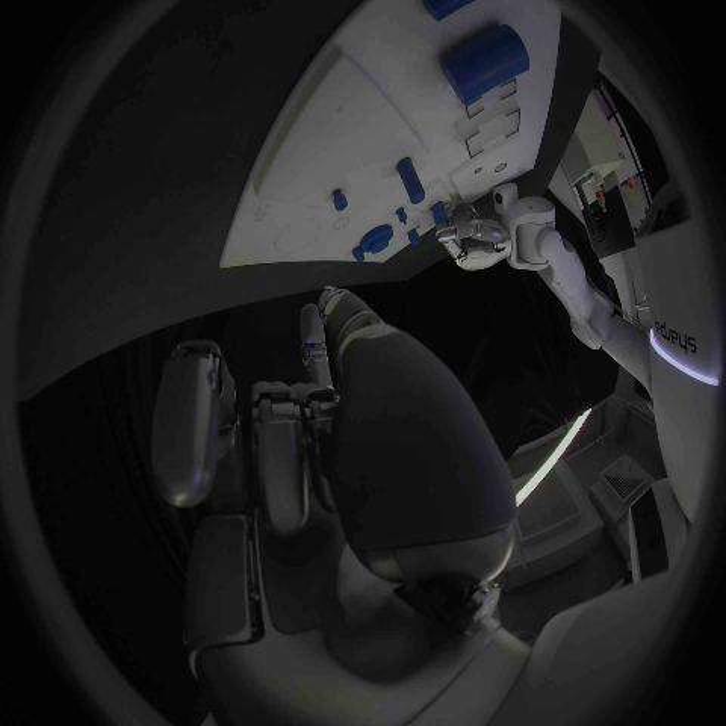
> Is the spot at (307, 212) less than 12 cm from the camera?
no
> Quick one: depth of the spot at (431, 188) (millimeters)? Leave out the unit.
235
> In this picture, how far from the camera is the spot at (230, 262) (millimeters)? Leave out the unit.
208
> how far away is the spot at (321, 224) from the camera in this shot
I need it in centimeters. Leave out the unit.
23.6
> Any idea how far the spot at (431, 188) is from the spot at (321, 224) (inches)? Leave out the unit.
6.3
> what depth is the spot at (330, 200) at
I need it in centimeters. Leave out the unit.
18.0
